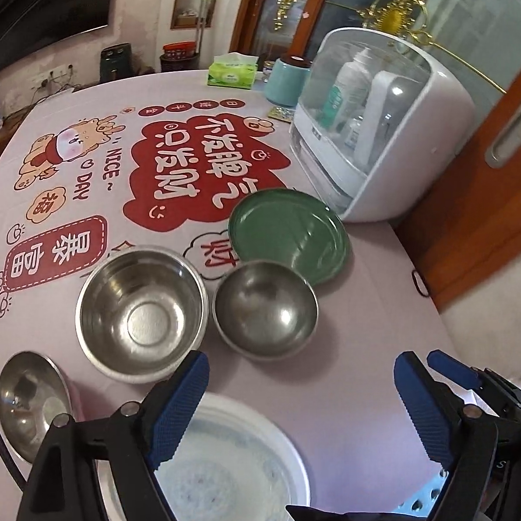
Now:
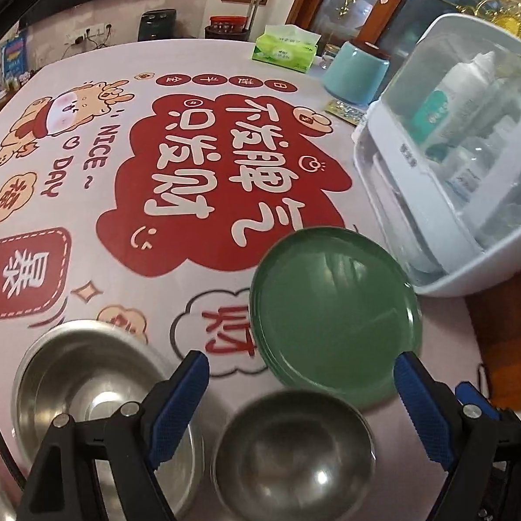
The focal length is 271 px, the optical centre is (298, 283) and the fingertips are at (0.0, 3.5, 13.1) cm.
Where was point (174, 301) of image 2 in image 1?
[182, 242]
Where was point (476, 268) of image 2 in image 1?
[368, 189]
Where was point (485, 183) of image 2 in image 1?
[361, 135]
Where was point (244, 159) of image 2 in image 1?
[213, 158]
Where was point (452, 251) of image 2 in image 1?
[351, 183]
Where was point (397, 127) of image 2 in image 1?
[308, 117]
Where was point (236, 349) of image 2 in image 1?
[224, 262]
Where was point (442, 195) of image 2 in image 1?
[337, 152]
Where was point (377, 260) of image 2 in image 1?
[308, 202]
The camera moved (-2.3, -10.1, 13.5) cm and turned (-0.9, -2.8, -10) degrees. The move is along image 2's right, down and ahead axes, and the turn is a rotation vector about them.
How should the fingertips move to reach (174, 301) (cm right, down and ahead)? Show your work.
In image 1: (182, 242)
Lens distortion: too large to triangulate
Depth by eye ≈ 21.1 cm
Right of the camera ≈ -10.5 cm
Down from the camera ≈ 1.6 cm
Offset = (right, down, depth) − fingertips = (-10.5, 1.6, 21.1) − (0.0, 3.5, 13.1) = (-10.5, -1.9, 8.0) cm
Between the fingers? no
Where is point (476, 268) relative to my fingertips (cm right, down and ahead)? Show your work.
In image 1: (368, 189)
Lens distortion: too large to triangulate
Depth by eye ≈ 19.8 cm
Right of the camera ≈ 15.5 cm
Down from the camera ≈ -1.3 cm
Offset = (right, down, depth) − fingertips = (15.5, -1.3, 19.8) − (0.0, 3.5, 13.1) = (15.5, -4.8, 6.7) cm
Between the fingers? no
